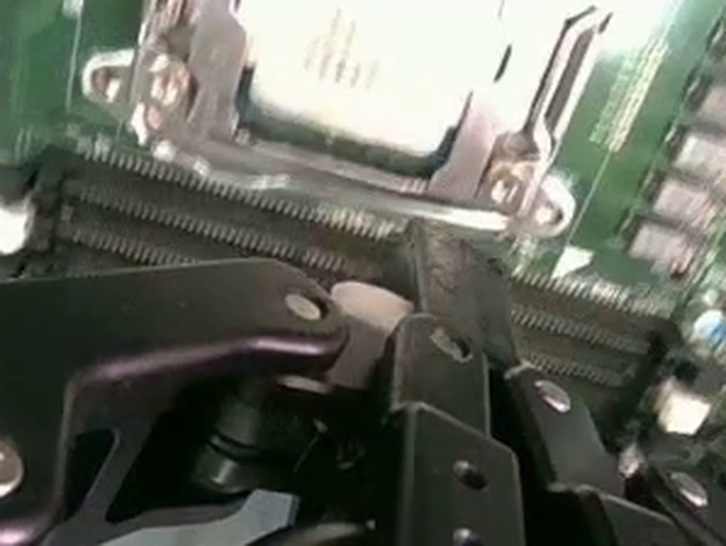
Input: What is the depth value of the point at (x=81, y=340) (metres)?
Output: Roughly 0.091 meters from the viewpoint.
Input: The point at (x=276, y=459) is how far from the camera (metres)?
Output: 0.113 meters or so.
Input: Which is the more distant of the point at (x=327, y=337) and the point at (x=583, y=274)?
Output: The point at (x=583, y=274) is the more distant one.
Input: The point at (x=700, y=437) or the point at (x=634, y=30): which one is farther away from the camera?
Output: The point at (x=700, y=437) is further away.
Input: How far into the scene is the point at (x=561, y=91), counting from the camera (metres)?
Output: The camera is 0.188 meters from the point at (x=561, y=91).
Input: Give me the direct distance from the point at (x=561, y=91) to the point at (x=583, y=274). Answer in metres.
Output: Looks like 0.044 meters.
